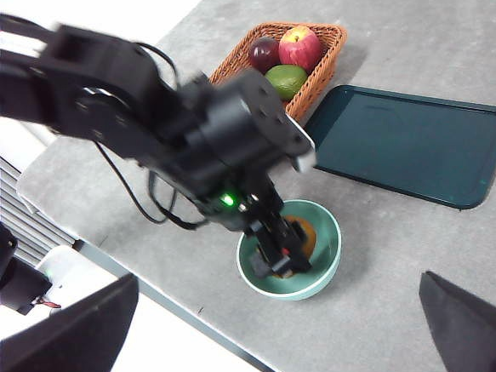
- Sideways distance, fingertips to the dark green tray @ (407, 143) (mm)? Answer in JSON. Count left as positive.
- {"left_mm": -173}
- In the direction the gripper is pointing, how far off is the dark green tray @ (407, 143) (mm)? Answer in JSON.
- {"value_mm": 402}
